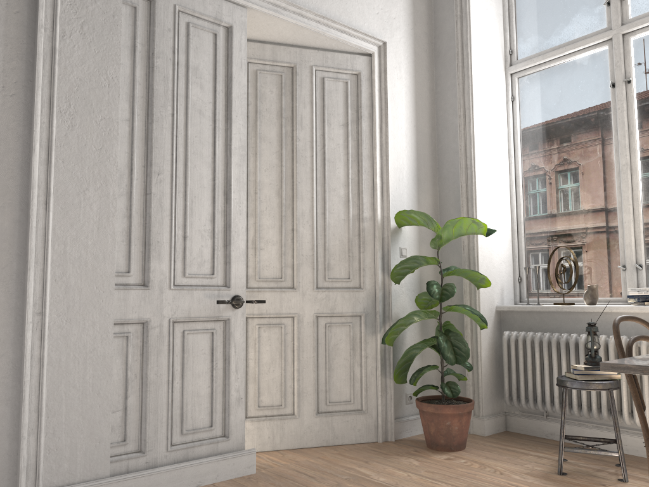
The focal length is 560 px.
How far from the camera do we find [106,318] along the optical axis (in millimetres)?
2803

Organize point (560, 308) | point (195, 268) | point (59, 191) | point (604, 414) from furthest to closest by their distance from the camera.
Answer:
point (560, 308), point (604, 414), point (195, 268), point (59, 191)

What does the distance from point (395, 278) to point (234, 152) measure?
1445mm

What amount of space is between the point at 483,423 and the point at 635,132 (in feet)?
7.57

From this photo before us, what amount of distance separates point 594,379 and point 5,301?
3.11 m

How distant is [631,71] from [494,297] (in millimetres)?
1859

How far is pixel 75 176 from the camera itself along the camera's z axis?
2.76 m

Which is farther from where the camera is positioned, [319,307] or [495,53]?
[495,53]

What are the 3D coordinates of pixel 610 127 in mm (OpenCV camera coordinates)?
(2049, -867, 4024)

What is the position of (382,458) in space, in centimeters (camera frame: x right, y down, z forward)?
(36, 132, 354)

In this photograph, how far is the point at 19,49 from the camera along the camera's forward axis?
8.67 feet

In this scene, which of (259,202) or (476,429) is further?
(476,429)

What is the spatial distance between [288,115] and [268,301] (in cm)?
132

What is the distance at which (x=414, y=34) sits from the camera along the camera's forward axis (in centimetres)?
452

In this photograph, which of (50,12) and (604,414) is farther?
(604,414)

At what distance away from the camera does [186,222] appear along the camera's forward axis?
316 cm

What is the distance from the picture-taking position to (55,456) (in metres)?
2.61

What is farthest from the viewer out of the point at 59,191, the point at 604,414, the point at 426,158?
the point at 426,158

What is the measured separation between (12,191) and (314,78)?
2.23 meters

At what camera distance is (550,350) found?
390cm

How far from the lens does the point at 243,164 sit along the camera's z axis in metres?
3.42

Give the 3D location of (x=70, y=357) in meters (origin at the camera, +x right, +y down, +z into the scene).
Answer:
(-1.21, 0.52, 2.68)

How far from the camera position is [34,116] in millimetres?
2615
